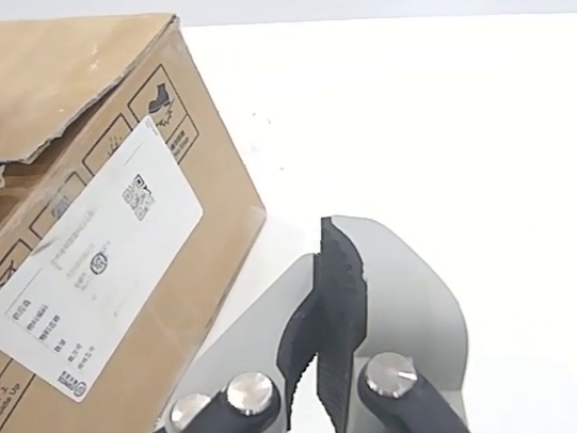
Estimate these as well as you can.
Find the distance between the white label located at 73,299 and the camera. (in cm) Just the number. 23.8
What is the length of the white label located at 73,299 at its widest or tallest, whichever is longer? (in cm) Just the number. 12.6
